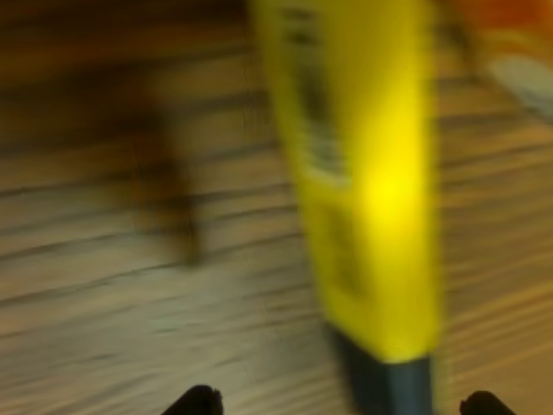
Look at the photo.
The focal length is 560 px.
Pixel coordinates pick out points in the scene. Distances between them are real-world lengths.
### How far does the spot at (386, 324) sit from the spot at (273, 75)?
Roughly 0.05 m

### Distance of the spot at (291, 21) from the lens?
Roughly 0.08 m

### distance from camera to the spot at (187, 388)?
Roughly 0.13 m

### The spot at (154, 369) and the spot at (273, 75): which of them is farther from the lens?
The spot at (154, 369)

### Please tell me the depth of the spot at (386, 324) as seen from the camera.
Roughly 0.10 m

